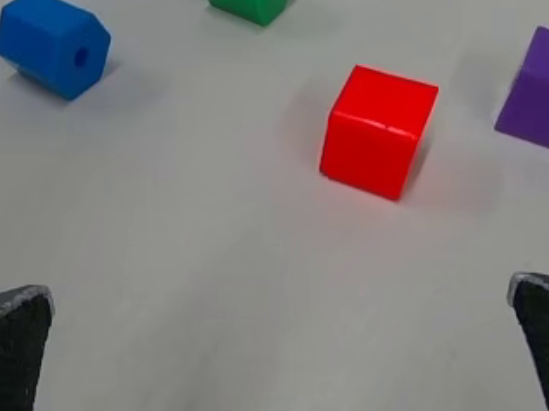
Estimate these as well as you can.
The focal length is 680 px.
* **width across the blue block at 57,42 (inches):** 1.1
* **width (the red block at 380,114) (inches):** 1.1
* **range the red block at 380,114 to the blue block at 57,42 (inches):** 4.3
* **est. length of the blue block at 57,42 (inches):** 1.6
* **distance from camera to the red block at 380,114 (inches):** 8.2
